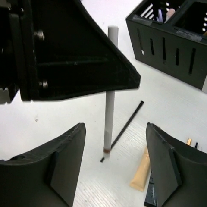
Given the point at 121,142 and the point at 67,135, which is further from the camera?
the point at 121,142

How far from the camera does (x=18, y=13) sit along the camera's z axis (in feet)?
0.29

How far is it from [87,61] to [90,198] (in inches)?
11.91

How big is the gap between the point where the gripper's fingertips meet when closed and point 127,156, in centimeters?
21.8

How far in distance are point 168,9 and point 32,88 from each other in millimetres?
376

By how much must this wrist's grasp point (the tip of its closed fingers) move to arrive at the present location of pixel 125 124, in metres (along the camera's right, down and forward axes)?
(0.039, 0.027, 0.228)

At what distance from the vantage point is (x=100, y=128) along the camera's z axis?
0.39 m

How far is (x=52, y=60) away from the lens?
111mm

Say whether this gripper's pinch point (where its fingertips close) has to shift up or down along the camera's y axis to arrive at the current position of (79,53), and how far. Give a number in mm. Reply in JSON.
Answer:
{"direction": "up", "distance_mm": 54}

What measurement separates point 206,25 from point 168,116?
20.3 cm

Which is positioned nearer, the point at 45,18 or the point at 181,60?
the point at 45,18

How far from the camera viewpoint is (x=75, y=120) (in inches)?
16.83

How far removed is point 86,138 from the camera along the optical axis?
1.292ft

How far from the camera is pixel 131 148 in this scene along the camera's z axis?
350 mm

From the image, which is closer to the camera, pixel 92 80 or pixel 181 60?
pixel 92 80

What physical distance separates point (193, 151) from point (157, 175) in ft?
0.11

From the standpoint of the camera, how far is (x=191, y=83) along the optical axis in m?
0.36

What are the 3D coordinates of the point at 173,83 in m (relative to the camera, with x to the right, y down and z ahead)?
(0.165, -0.048, 0.388)

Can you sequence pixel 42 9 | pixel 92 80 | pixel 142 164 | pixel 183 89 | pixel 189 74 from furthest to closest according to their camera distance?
pixel 183 89 → pixel 189 74 → pixel 142 164 → pixel 92 80 → pixel 42 9

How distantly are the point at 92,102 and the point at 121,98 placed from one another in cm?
7.3

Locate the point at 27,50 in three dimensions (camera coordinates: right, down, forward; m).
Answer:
(-0.042, -0.030, 0.097)

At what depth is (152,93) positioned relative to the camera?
393 mm

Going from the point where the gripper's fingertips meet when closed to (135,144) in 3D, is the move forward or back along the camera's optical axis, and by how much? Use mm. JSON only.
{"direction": "forward", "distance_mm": 202}

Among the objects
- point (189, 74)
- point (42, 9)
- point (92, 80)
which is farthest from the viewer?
point (189, 74)

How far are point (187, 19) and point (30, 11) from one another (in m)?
0.33

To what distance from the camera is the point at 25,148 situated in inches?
17.17

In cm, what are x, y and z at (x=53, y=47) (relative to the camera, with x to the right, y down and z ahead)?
(-3.1, -3.5, 10.8)
